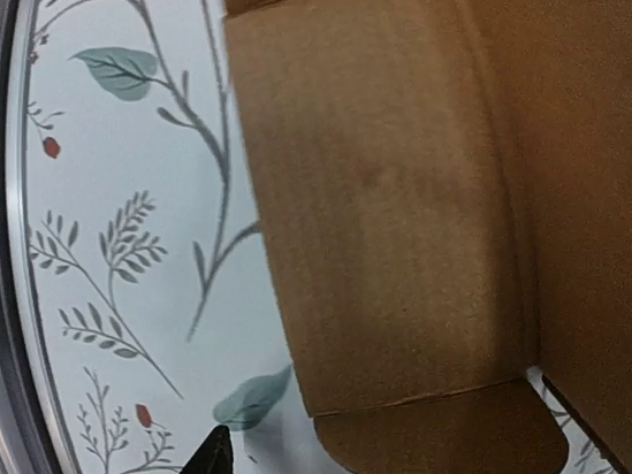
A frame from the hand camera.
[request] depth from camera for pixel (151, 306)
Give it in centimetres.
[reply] Around 10.0 cm
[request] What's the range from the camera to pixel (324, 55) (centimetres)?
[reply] Around 8.4 cm
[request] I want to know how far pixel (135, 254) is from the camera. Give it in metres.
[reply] Around 0.099 m
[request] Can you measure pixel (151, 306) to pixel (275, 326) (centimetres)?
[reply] Around 3.5 cm
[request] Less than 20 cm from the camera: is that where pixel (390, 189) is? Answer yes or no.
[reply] Yes
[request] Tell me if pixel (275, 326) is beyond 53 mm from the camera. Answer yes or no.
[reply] Yes
